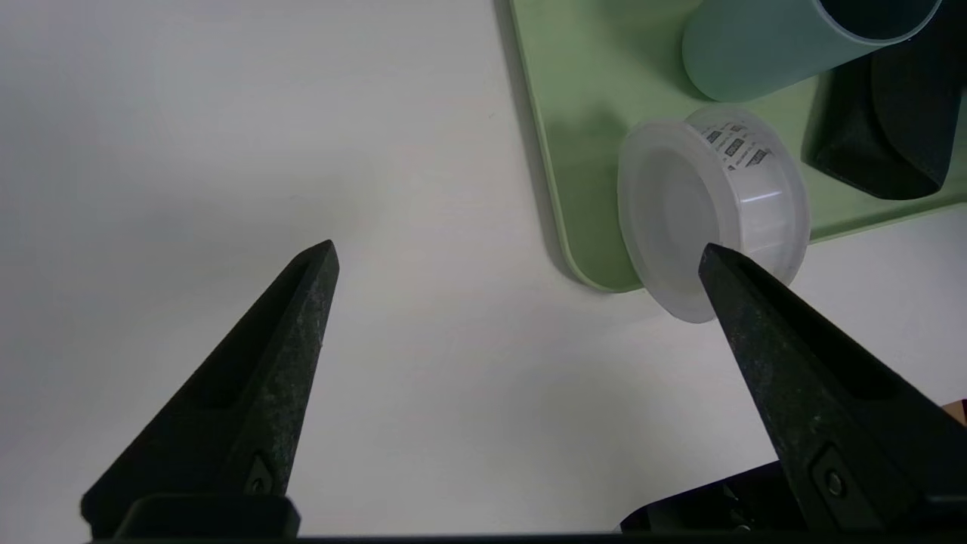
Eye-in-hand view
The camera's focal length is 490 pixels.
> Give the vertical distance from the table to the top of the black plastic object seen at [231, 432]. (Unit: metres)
Its top is 0.224 m up.
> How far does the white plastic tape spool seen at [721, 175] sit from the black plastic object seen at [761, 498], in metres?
They're about 0.248 m apart.
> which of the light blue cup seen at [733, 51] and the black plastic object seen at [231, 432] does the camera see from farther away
That's the light blue cup.
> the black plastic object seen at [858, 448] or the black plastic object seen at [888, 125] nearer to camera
That would be the black plastic object seen at [858, 448].
